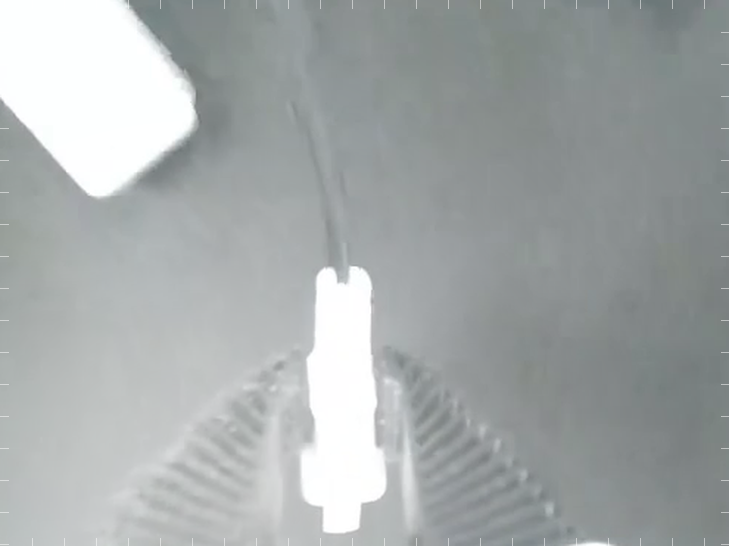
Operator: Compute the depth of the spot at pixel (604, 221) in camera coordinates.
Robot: 0.177 m.
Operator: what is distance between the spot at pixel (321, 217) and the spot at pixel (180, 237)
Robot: 0.037 m.
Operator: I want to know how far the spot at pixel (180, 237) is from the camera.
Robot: 0.175 m.
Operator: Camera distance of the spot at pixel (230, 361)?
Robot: 0.186 m.
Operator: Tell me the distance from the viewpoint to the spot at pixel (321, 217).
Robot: 0.174 m.
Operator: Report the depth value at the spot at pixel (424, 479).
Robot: 0.095 m.
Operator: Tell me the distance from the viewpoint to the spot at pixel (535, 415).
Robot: 0.195 m.
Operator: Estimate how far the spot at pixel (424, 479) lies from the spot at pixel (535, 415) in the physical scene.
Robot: 0.109 m.
